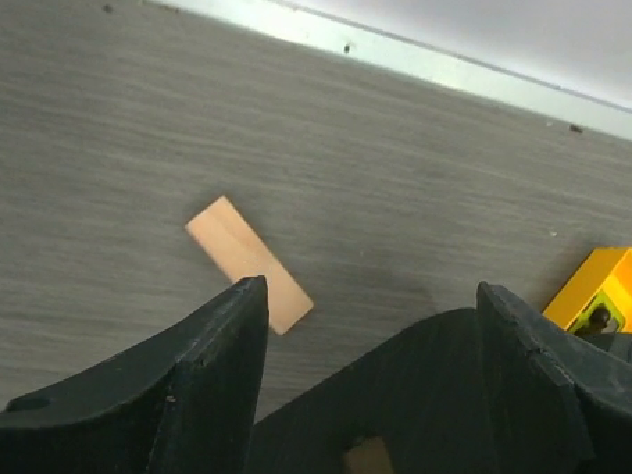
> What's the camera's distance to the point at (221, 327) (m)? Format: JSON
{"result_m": 0.110}
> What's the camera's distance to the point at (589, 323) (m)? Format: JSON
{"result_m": 0.377}
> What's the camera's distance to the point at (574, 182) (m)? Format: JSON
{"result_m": 0.386}
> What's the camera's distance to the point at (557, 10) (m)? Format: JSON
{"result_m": 0.309}
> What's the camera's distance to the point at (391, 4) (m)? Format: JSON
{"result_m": 0.336}
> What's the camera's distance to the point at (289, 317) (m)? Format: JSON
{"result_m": 0.319}
